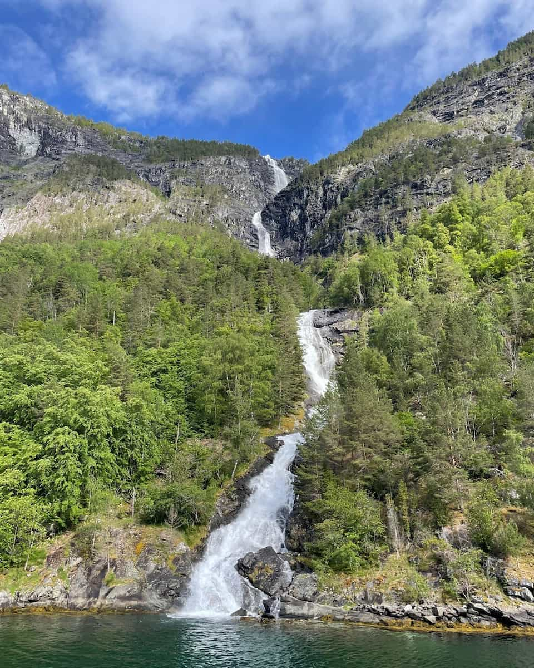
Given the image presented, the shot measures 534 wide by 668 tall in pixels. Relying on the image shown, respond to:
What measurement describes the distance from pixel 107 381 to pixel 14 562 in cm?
2184

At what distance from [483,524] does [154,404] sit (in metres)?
38.4

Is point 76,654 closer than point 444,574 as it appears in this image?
Yes

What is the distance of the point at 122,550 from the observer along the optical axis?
40750mm

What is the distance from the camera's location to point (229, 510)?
47.9m

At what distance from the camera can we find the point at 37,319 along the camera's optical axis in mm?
78000

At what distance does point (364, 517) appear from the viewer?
124 feet

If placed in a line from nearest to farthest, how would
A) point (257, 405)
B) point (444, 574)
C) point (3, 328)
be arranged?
point (444, 574) → point (257, 405) → point (3, 328)

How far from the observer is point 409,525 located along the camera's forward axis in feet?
126

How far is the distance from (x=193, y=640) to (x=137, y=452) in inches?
970

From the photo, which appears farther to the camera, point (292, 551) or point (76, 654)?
point (292, 551)

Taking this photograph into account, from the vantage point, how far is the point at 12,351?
184 feet

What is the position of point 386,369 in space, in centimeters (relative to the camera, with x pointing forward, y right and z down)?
(6103, 1682, 506)

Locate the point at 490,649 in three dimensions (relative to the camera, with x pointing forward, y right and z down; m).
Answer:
(25.41, 13.11, 18.49)

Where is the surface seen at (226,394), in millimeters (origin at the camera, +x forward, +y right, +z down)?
(61531, -5810, 8577)

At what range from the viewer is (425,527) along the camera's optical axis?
125ft

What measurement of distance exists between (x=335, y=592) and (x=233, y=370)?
103 ft

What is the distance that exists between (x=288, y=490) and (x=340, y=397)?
1265cm

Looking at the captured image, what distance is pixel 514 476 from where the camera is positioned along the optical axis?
134ft

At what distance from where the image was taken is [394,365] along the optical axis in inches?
2562

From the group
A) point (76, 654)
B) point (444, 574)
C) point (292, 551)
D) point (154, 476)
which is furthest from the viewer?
point (154, 476)

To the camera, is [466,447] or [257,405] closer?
[466,447]

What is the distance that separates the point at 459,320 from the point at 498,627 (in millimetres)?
39101
